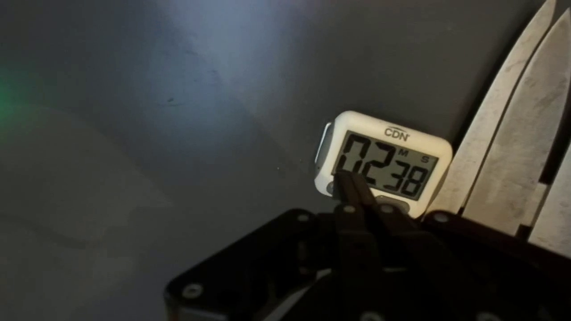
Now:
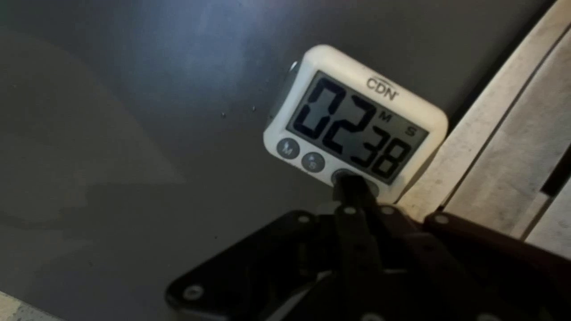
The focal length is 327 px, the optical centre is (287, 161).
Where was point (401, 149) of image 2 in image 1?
[420, 173]
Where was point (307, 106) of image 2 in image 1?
[343, 155]
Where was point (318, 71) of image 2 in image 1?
[348, 131]
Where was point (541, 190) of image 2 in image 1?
[539, 181]
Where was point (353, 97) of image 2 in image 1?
[376, 143]
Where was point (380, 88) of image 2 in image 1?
[395, 134]
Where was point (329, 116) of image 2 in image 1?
[361, 159]
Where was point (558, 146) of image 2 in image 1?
[543, 146]
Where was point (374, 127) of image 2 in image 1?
[396, 161]
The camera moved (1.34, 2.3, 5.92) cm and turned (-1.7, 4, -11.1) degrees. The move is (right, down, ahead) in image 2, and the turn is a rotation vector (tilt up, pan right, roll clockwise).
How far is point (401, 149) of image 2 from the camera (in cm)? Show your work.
In image 1: (420, 173)
Lens distortion: small
Corrected for the turn = (420, 173) rotated by (1.7, -4, 11.1) degrees = (390, 186)
Shift in y = 186 - 149 = 37 px
Pixels from centre = 186 - 161 = 25 px
Depth = (focal length * move down - pixels from centre * move ahead) / shift = (327 * 2.3 - 25 * 5.92) / 37 = (752.1 - 148) / 37 = 604.1 / 37 = 16.3 cm
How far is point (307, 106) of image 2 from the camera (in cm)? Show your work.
In image 1: (343, 155)
Lens distortion: small
Corrected for the turn = (343, 155) rotated by (1.7, -4, 11.1) degrees = (321, 154)
Shift in y = 154 - 106 = 48 px
Pixels from centre = 154 - 161 = -7 px
Depth = (focal length * move down - pixels from centre * move ahead) / shift = (327 * 2.3 - (-7) * 5.92) / 48 = (752.1 - (-41.44)) / 48 = 793.54 / 48 = 16.5 cm
